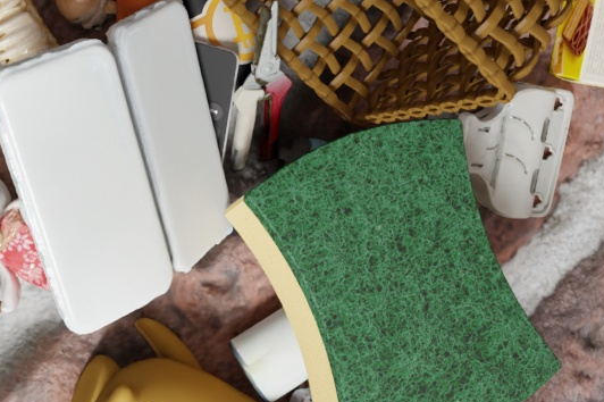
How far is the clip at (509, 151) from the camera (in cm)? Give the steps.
Edge pixels: (521, 85), (521, 218)
Actual size ≈ 12.2 cm
Size in the image = 218 - 85 = 133 px
Focal length ≈ 1040 px
Distance = focal length · actual size / size in the image = 1040 · 12.2 / 133 = 95.4 cm
